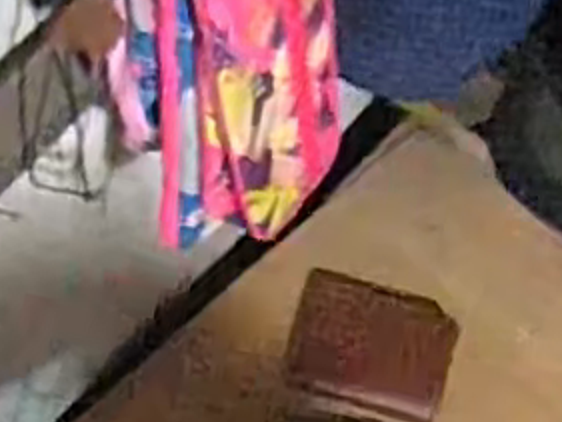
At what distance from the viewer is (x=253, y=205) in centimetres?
61.7

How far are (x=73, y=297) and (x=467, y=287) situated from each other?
1.040 feet

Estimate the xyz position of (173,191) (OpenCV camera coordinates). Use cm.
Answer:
(-5.4, -1.0, 62.3)

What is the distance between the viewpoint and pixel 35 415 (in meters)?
0.887

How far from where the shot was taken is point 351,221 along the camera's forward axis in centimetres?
100.3

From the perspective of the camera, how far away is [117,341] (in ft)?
3.066

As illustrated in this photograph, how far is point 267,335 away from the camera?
0.952m

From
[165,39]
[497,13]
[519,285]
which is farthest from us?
[519,285]

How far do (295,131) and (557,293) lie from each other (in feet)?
1.449

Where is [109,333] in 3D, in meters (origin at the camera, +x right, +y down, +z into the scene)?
(-0.127, 0.091, 0.925)

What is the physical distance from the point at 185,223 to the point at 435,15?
0.808ft

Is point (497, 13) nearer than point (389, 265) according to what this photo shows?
Yes

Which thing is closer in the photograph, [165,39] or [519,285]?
[165,39]

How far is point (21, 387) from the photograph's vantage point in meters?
0.866

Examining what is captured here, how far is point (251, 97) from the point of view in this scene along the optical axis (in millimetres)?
584

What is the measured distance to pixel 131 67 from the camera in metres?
0.589

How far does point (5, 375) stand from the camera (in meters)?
0.847

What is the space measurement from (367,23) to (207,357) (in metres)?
0.299

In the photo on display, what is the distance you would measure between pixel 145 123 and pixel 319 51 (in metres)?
0.093

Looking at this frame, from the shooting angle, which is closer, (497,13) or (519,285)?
(497,13)

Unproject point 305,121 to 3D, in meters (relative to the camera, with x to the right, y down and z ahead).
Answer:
(0.012, -0.046, 0.626)

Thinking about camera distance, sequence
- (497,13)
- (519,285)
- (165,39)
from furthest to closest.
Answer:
1. (519,285)
2. (497,13)
3. (165,39)

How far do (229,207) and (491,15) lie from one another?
247 millimetres
